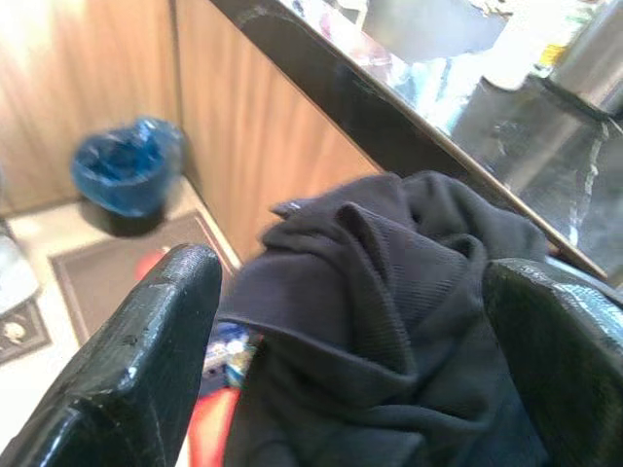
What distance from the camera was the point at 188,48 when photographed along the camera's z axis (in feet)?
3.04

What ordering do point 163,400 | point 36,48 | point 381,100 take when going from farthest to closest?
1. point 36,48
2. point 381,100
3. point 163,400

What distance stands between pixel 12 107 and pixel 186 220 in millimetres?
517

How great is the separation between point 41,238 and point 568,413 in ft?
4.28

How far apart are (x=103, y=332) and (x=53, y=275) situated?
3.887 feet

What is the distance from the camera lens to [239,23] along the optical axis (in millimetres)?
695

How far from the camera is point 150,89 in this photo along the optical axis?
994 mm

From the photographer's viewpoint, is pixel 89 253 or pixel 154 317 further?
pixel 89 253

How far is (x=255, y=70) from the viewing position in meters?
0.72

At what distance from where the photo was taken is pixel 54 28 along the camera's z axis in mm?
819

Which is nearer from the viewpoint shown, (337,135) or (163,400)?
(163,400)

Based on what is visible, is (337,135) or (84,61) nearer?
(337,135)

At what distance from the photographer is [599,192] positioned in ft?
1.21

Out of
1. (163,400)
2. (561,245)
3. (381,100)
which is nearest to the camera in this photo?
(163,400)

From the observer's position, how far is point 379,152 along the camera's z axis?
491mm

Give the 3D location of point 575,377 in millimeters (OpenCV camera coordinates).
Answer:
(46, 26, 69)

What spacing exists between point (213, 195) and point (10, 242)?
55.1 centimetres

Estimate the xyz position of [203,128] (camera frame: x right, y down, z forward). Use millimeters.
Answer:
(-282, -258, 999)

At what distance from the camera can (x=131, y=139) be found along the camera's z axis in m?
1.04

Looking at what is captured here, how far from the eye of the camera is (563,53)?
1.605 feet

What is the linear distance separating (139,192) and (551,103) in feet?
3.06

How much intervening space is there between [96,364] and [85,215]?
4.214 feet

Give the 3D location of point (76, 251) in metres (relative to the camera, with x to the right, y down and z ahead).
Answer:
(-0.667, 0.058, 1.098)
